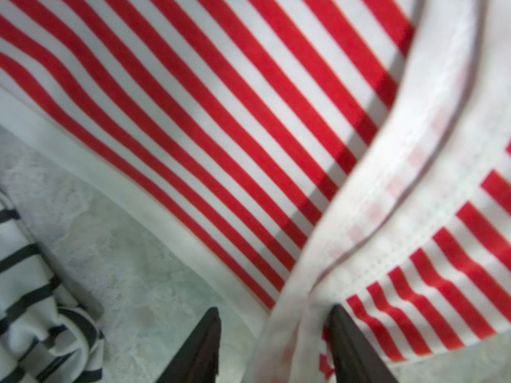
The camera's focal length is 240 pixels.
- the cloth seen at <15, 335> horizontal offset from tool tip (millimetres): left 108
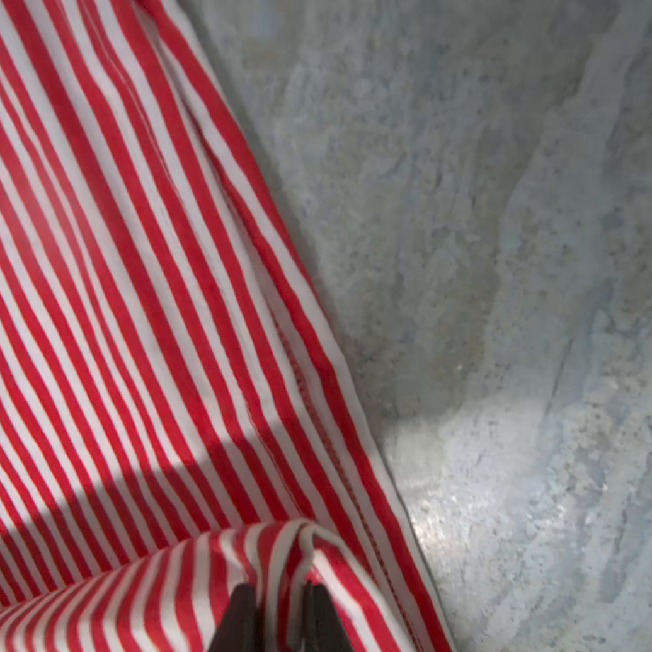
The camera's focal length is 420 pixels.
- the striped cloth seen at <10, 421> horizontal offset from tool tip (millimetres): left 94
